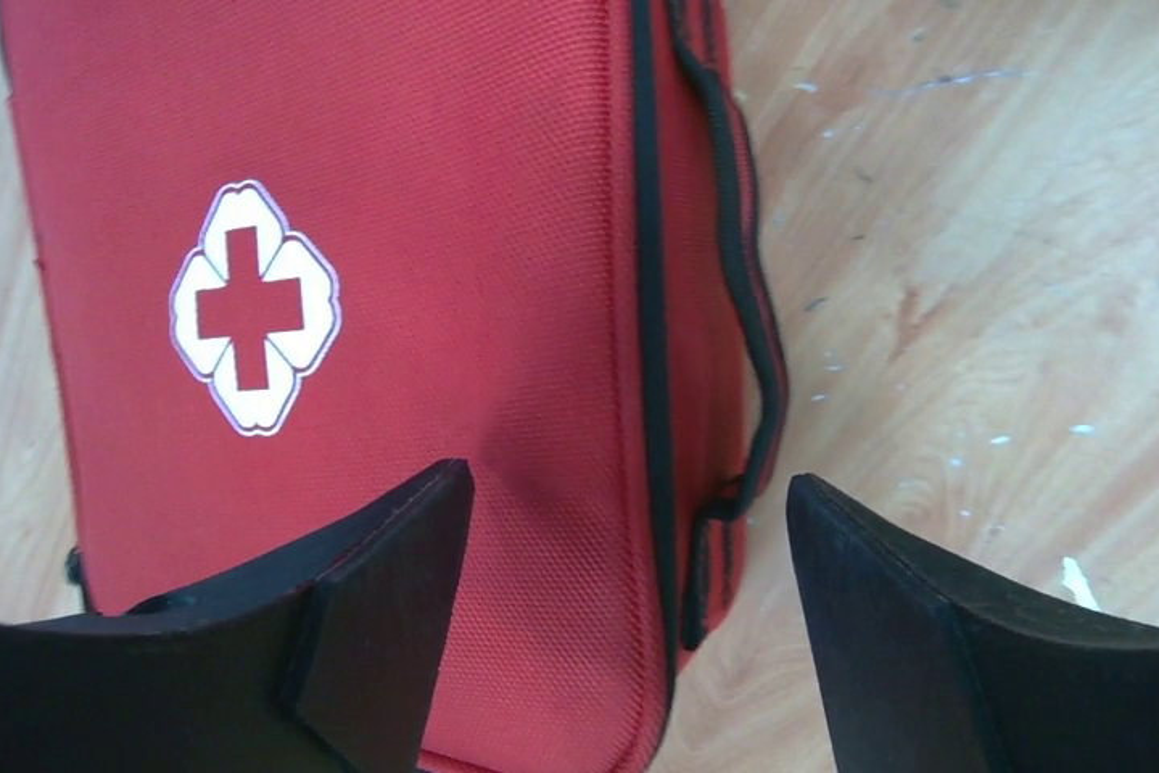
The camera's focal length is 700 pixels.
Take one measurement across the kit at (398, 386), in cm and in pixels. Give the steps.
Actual span ≈ 24.1 cm
Endpoints: (60, 386), (787, 386)
Span in pixels = 787 - 60 = 727 px
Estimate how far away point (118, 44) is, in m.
0.193
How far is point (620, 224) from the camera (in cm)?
13.6
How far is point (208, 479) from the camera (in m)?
0.196
